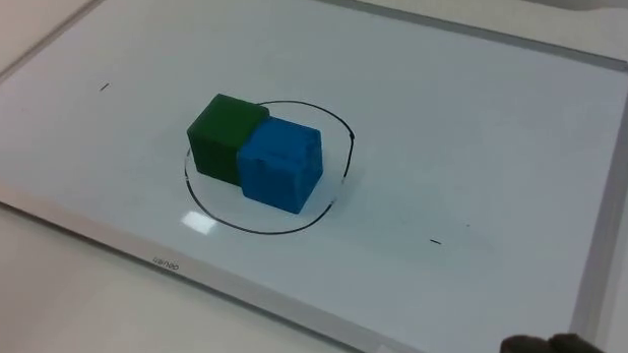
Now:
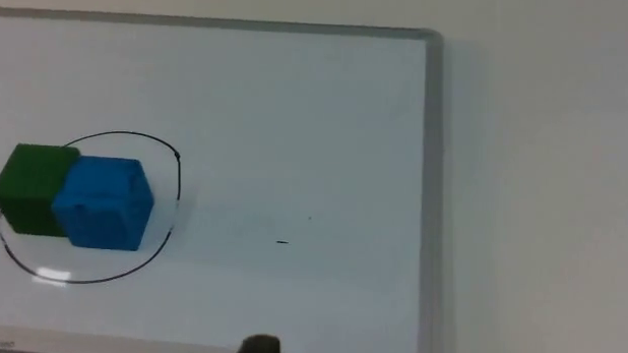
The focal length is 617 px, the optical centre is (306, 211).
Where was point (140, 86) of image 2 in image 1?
[331, 64]
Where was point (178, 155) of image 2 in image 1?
[352, 135]
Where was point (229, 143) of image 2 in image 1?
[403, 135]
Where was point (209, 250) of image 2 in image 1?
[363, 231]
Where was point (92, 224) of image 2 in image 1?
[267, 180]
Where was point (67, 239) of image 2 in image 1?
[240, 188]
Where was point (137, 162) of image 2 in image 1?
[318, 132]
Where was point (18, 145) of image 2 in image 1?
[218, 95]
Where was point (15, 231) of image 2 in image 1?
[198, 170]
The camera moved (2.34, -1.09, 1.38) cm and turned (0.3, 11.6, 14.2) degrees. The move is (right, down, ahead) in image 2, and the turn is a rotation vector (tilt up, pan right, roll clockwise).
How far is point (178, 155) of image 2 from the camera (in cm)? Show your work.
Same point in image 1: (352, 135)
Lens distortion: small
Corrected for the turn = (352, 135) rotated by (-0.3, -11.6, -14.2) degrees = (208, 144)
Parallax in x = 208 - 178 = 30 px
Pixels from centre = 208 - 306 = -98 px
Depth = (focal length * move right - pixels from centre * move ahead) / parallax = (617 * 2.34 - (-98) * 1.38) / 30 = (1443.78 - (-135.24)) / 30 = 1579.02 / 30 = 52.6 cm
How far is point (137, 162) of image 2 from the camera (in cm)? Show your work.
Same point in image 1: (318, 132)
Lens distortion: small
Corrected for the turn = (318, 132) rotated by (-0.3, -11.6, -14.2) degrees = (173, 149)
Parallax in x = 173 - 137 = 36 px
Pixels from centre = 173 - 306 = -133 px
Depth = (focal length * move right - pixels from centre * move ahead) / parallax = (617 * 2.34 - (-133) * 1.38) / 36 = (1443.78 - (-183.54)) / 36 = 1627.32 / 36 = 45.2 cm
